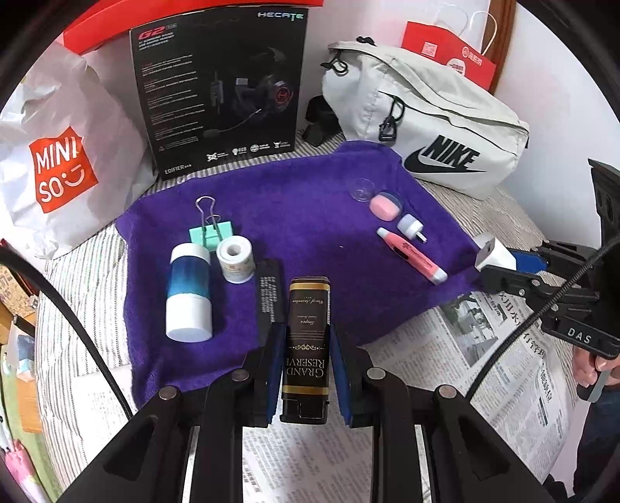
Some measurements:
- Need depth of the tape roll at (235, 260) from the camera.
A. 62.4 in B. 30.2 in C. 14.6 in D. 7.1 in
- D
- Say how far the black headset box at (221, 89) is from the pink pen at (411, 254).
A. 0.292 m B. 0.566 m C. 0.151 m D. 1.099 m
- A
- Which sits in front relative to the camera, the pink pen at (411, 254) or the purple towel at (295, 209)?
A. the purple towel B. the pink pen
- B
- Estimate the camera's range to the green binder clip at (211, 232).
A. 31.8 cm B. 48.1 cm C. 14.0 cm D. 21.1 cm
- D
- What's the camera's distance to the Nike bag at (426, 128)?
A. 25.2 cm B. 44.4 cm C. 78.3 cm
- A
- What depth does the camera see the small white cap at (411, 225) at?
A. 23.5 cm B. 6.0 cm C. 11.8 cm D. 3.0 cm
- A
